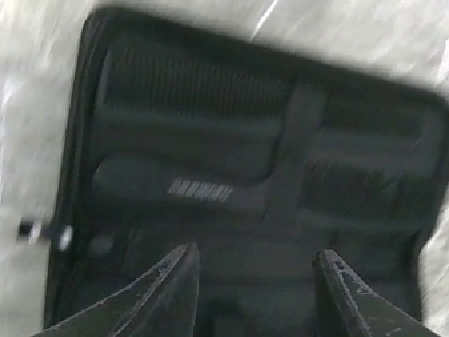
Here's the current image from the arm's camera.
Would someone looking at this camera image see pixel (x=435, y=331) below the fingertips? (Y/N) Y.
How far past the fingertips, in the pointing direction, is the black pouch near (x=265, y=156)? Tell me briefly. 10.0 centimetres more.
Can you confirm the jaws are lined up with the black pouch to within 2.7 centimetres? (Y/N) N.
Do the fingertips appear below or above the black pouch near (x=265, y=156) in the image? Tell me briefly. The fingertips appear below the black pouch near (x=265, y=156) in the image.
